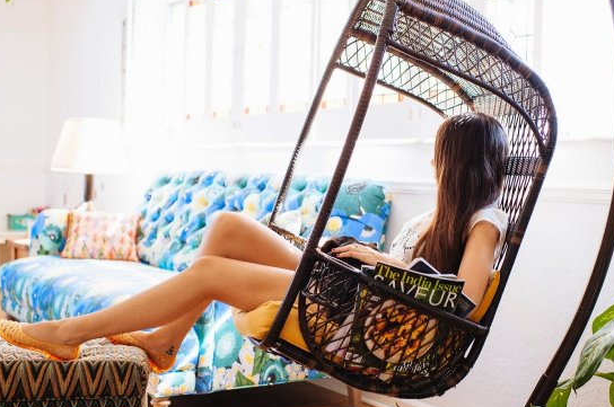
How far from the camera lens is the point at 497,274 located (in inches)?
91.8

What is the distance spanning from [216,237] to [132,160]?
3326 millimetres

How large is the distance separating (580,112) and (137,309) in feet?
5.47

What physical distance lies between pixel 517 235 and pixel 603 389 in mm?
689

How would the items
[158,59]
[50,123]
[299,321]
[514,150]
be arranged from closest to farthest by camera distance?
[299,321], [514,150], [158,59], [50,123]

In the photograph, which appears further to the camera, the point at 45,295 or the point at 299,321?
the point at 45,295

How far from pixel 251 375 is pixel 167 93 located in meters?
2.83

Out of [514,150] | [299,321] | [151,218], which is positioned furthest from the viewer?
[151,218]

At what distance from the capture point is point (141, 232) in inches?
191

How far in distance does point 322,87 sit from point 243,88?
7.39 feet

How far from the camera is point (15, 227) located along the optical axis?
7309 millimetres

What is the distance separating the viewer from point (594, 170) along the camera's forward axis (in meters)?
2.84

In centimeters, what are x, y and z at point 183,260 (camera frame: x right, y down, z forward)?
(-57, 27, 421)

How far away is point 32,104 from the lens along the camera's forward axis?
24.8 feet

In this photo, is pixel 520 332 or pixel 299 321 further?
pixel 520 332

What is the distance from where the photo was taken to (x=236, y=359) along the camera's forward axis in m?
3.26

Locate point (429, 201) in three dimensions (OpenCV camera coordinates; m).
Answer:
(0.47, -0.01, 3.46)

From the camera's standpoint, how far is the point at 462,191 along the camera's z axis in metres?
2.39

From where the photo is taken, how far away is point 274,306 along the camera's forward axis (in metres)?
2.23

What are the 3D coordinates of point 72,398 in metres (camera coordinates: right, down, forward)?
(-0.61, 0.51, 2.38)

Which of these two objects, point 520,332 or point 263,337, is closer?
point 263,337

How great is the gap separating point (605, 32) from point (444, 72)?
77 cm

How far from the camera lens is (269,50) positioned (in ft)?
15.0
